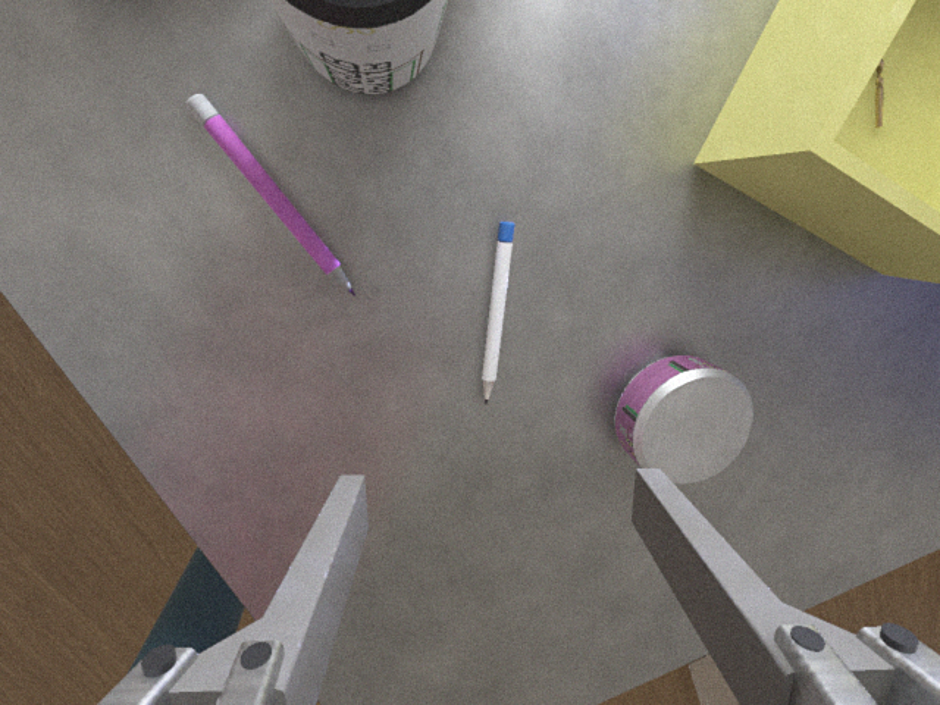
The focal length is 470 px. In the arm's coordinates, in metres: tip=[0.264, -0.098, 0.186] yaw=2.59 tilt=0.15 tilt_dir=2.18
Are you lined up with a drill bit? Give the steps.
Drill bit: at (879, 94)
Going straight down, the gripper lands at: (441, 337)
Error right in the picture ≈ 0.271 m
Error up in the picture ≈ 0.139 m
Picture right, in the arm's axes = (cos(yaw), sin(yaw)) = (cos(2.59), sin(2.59)) = (-0.852, 0.524)
Picture up, in the arm's axes = (-sin(yaw), cos(yaw)) = (-0.524, -0.852)
Move = error right × picture right + error up × picture up = 0.271 × (-0.852, 0.524) + 0.139 × (-0.524, -0.852) = (-0.304, 0.024) m
Goal = tip + move = (0.264, -0.098) + (-0.304, 0.024) = (-0.040, -0.074) m
Length of the move = √((-0.304)² + 0.024²) = 0.305 m
Lined up (within 0.02 m)? 0.305 ≥ 0.02, so no
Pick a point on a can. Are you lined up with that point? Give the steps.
Can: at (683, 417)
Going straight down, the gripper lands at: (441, 337)
Error right in the picture ≈ 0.151 m
Error up in the picture ≈ -0.053 m
Picture right, in the arm's axes = (cos(yaw), sin(yaw)) = (cos(2.59), sin(2.59)) = (-0.852, 0.524)
Picture up, in the arm's axes = (-sin(yaw), cos(yaw)) = (-0.524, -0.852)
Move = error right × picture right + error up × picture up = 0.151 × (-0.852, 0.524) + (-0.053) × (-0.524, -0.852) = (-0.101, 0.124) m
Goal = tip + move = (0.264, -0.098) + (-0.101, 0.124) = (0.163, 0.026) m
Length of the move = √((-0.101)² + 0.124²) = 0.160 m
Lined up (within 0.02 m)? 0.160 ≥ 0.02, so no
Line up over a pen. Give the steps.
Pen: at (497, 306)
Going straight down, the gripper lands at: (441, 337)
Error right in the picture ≈ 0.035 m
Error up in the picture ≈ 0.020 m
Picture right, in the arm's axes = (cos(yaw), sin(yaw)) = (cos(2.59), sin(2.59)) = (-0.852, 0.524)
Picture up, in the arm's axes = (-sin(yaw), cos(yaw)) = (-0.524, -0.852)
Move = error right × picture right + error up × picture up = 0.035 × (-0.852, 0.524) + 0.020 × (-0.524, -0.852) = (-0.040, 0.001) m
Goal = tip + move = (0.264, -0.098) + (-0.040, 0.001) = (0.224, -0.097) m
Length of the move = √((-0.040)² + 0.001²) = 0.040 m
Lined up before the move (within 0.02 m)? 0.040 ≥ 0.02, so no
